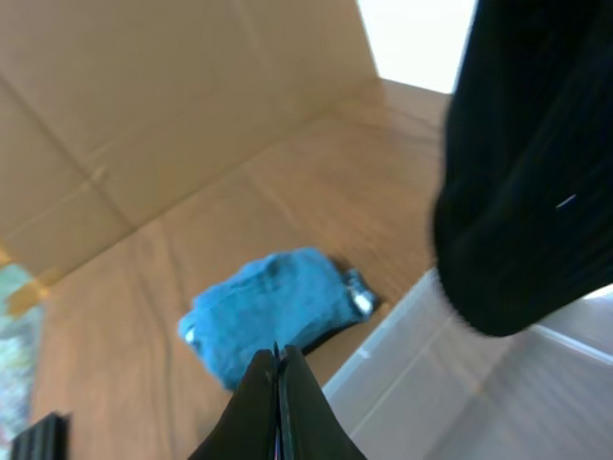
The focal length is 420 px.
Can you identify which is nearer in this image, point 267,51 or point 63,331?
point 63,331

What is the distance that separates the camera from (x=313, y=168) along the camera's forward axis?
2.335 feet

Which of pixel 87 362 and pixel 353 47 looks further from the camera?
pixel 353 47

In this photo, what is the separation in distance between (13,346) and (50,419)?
421 millimetres

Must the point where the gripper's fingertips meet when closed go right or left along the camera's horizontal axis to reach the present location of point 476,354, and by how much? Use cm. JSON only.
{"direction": "right", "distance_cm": 15.6}

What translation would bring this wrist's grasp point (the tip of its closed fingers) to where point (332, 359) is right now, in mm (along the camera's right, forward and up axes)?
(33, 329, -97)

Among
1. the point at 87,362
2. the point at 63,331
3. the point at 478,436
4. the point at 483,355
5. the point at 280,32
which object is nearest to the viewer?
the point at 478,436

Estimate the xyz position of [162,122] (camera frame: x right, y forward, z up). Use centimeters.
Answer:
(-26.2, 73.4, 19.6)

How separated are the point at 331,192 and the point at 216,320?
0.957ft

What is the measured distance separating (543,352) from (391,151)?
0.381m

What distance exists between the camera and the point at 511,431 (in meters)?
0.321

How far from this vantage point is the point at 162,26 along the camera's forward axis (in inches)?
26.28

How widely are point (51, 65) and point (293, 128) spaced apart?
0.442m

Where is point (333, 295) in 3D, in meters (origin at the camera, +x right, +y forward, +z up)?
(0.028, 0.436, -0.068)

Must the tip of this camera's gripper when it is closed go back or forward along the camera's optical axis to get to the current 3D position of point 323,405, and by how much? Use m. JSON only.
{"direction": "back", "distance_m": 0.027}

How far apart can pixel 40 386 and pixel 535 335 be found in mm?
623

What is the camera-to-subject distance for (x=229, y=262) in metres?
0.606

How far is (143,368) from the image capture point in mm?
512

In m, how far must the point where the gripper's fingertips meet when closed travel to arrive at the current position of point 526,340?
0.341

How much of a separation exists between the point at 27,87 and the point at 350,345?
0.624 m

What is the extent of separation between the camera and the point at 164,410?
45.2cm

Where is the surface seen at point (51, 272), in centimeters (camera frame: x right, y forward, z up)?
(-49.2, 76.2, -8.2)

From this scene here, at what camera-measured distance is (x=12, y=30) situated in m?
0.579

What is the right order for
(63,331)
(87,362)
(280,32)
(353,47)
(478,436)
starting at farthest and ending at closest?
(353,47)
(280,32)
(63,331)
(87,362)
(478,436)

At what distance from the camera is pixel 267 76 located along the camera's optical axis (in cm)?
78.2

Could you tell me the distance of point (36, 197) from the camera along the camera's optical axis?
69.3cm

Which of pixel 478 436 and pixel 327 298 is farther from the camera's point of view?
pixel 327 298
